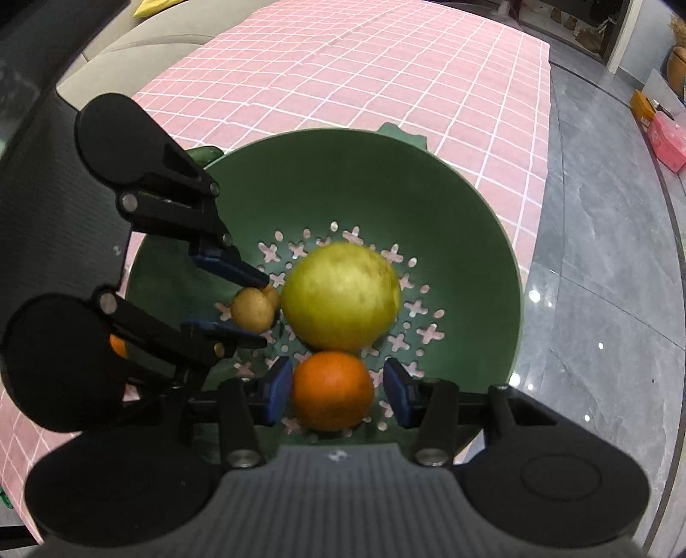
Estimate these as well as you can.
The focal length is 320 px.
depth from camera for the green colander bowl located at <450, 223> about 180 mm
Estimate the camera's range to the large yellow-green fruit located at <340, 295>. about 161 mm
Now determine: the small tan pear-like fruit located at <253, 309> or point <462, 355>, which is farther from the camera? the small tan pear-like fruit located at <253, 309>
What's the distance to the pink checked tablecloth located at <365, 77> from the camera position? about 351 mm
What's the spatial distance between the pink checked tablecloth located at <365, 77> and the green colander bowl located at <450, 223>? about 293 mm
